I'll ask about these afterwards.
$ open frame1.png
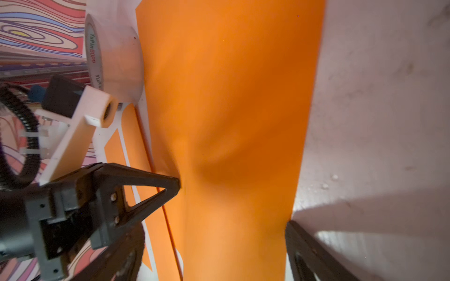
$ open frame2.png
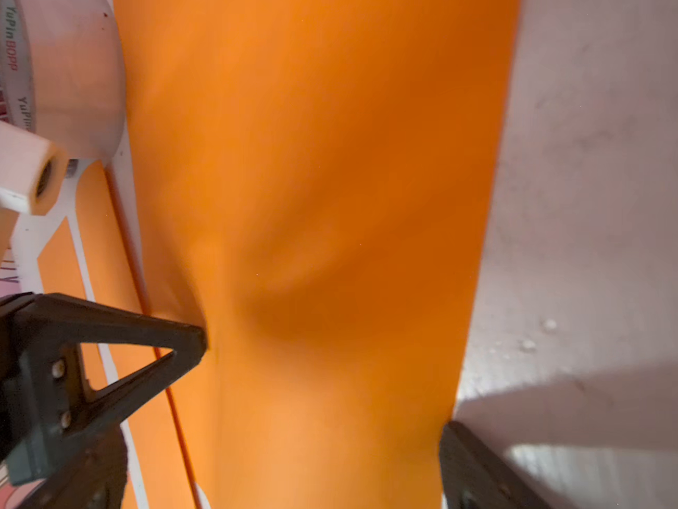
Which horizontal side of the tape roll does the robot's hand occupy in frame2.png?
right
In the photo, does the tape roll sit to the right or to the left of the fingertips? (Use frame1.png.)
left
